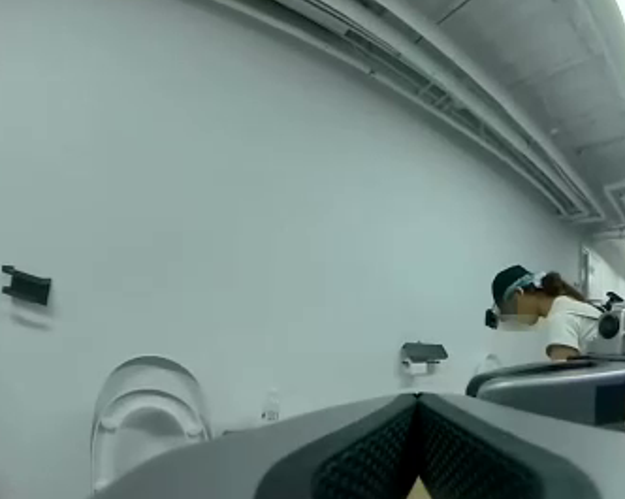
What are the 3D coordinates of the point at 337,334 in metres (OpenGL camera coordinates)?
(0.106, -0.395, -1.305)

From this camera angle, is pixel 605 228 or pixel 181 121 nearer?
pixel 181 121

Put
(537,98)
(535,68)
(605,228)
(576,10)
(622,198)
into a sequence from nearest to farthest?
(576,10), (535,68), (537,98), (622,198), (605,228)

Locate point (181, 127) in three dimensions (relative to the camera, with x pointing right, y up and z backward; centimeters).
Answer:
(-56.4, 49.3, -116.5)

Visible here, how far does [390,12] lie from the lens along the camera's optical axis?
3.916 feet

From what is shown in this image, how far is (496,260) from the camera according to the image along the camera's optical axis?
1.84m

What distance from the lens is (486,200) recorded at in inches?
74.16

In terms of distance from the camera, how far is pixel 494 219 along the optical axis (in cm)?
189.1

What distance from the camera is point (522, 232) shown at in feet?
6.75

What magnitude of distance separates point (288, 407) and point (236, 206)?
34.34 inches

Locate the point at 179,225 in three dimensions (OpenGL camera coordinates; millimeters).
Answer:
(-517, 93, -1134)

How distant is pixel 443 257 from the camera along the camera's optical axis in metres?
1.62

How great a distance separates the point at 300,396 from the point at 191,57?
1576 millimetres

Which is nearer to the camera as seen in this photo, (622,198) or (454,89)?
(454,89)

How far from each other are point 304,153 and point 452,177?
42.10 inches

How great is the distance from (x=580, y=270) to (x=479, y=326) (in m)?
2.52

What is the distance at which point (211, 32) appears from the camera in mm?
1235

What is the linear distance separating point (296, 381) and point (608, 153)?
3.19 metres

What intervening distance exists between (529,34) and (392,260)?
1.68 m

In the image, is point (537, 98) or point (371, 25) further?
point (537, 98)

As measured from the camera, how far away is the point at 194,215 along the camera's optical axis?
115.8 centimetres

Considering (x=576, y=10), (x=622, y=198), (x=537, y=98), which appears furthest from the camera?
(x=622, y=198)

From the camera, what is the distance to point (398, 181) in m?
1.56
